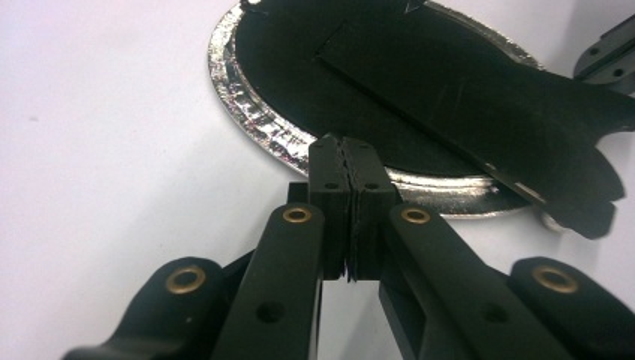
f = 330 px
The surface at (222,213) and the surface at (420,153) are 0.078 m apart.
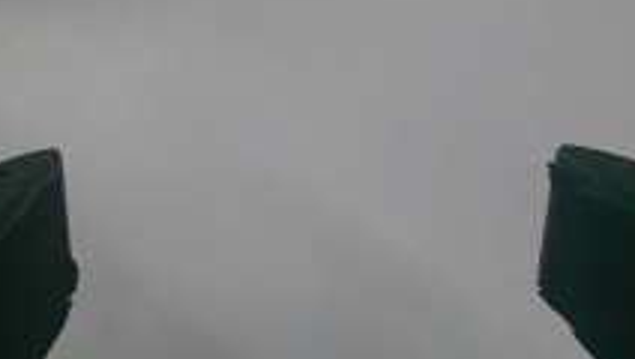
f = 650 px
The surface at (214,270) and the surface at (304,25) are 0.101 m apart.
